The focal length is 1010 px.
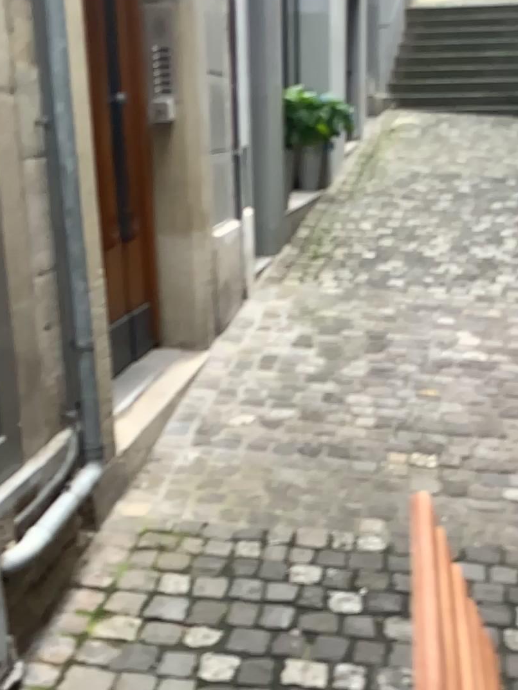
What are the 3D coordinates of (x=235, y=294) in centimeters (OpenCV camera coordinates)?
(-10, -22, 460)

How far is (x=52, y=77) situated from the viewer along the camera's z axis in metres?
2.55

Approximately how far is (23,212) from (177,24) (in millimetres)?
1899

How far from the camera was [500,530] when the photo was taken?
2858 mm

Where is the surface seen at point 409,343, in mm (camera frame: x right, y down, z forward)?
(665, -10, 4453)

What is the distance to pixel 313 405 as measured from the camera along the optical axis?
12.3 ft

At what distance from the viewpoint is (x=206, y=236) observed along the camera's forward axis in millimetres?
4253

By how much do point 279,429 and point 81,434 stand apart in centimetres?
99

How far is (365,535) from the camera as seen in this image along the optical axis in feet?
9.24

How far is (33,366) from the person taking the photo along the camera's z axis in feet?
8.03

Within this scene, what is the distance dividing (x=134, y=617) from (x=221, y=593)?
9.3 inches

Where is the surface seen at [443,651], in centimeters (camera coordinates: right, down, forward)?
(20, 33, 107)

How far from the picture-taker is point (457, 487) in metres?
3.11

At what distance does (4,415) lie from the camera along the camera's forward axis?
224 cm

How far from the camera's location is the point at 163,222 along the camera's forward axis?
4.12 metres
